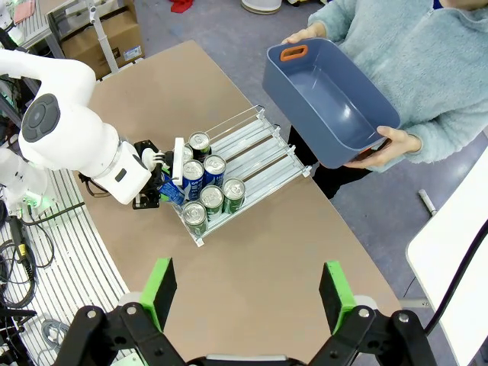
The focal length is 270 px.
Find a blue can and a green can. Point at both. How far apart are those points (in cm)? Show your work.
Blue can: at (214, 164), depth ≈ 61.9 cm
Green can: at (234, 188), depth ≈ 60.5 cm
Difference in the image plane ≈ 7.2 cm
Depth difference = 61.9 - 60.5 = 1.4 cm
Total distance = √(difference in the image plane² + depth difference²) = √(7.2² + 1.4²) = 7.3 cm
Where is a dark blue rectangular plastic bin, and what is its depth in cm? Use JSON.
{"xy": [329, 101], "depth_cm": 61.4}
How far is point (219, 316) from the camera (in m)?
0.64
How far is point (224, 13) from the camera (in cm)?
223.0
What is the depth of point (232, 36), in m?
2.13
